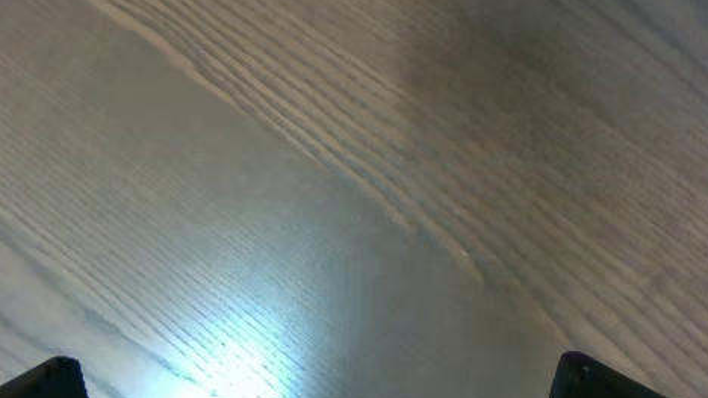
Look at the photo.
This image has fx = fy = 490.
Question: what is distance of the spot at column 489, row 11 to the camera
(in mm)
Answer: 366 millimetres.

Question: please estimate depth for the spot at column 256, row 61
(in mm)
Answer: 364 millimetres.

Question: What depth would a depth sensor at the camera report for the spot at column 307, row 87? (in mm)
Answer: 364 millimetres.

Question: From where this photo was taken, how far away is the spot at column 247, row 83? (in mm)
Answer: 364 millimetres.

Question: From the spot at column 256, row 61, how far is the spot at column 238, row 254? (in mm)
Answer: 146 millimetres.

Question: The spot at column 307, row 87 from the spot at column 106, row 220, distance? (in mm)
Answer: 185 millimetres.

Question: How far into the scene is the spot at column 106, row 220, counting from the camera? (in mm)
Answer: 362 millimetres.

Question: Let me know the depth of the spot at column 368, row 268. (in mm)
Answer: 363 millimetres.

